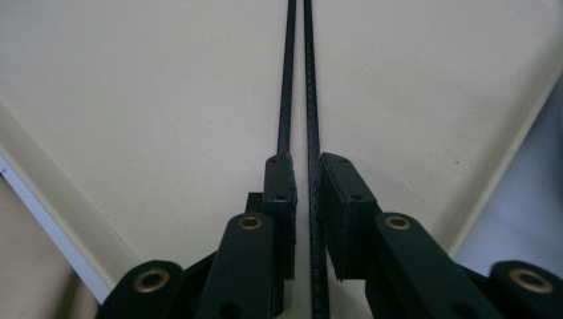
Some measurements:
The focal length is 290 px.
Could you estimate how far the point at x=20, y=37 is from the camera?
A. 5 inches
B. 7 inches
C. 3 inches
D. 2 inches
B
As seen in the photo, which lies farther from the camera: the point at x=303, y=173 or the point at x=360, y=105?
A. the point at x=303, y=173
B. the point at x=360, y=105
B
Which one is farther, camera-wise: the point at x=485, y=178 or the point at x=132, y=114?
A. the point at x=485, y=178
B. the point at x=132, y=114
B
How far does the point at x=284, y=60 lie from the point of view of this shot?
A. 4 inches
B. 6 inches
B
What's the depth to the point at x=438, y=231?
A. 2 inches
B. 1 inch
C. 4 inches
C
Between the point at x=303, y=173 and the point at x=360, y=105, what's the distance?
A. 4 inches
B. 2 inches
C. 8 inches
B
